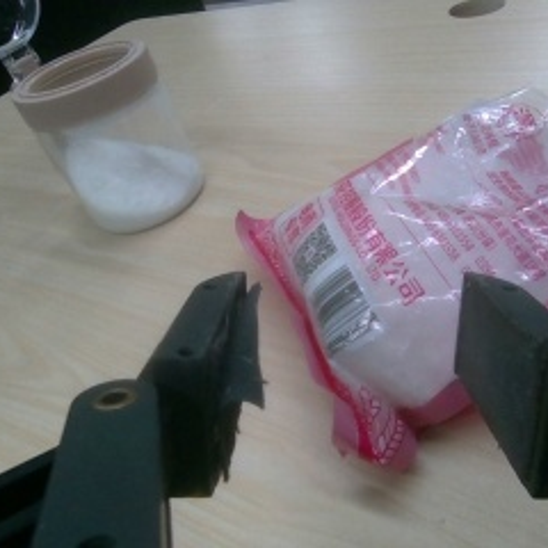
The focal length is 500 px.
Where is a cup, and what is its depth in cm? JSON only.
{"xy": [92, 99], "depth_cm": 25.5}
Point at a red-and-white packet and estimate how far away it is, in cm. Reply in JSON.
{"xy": [521, 215], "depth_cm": 15.4}
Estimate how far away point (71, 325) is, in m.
0.27
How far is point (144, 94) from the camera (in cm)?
27.5
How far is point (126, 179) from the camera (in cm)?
29.1
